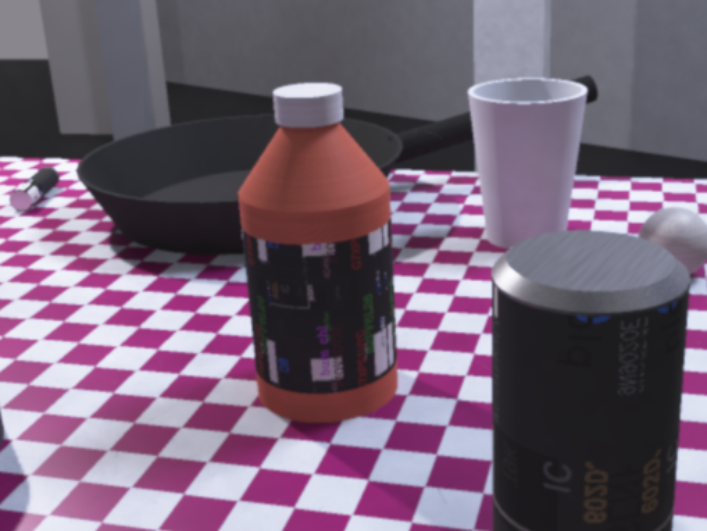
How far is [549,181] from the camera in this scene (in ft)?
2.025

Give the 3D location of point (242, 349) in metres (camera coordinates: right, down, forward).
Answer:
(-0.059, 0.045, 0.528)

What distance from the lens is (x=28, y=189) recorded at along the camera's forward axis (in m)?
0.771

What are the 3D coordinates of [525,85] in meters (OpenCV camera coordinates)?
(0.116, -0.122, 0.659)

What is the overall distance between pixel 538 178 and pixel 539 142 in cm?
2.4

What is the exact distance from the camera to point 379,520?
38.3 centimetres

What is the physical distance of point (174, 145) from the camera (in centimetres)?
81.9

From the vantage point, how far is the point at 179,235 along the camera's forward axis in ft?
2.142

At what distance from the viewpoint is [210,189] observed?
2.587ft

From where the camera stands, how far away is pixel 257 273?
1.441ft

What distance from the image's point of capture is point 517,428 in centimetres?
26.8

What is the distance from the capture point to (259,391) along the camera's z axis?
0.474m

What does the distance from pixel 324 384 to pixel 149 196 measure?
1.249 feet

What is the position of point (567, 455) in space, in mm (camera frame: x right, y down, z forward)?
(57, 50, 260)
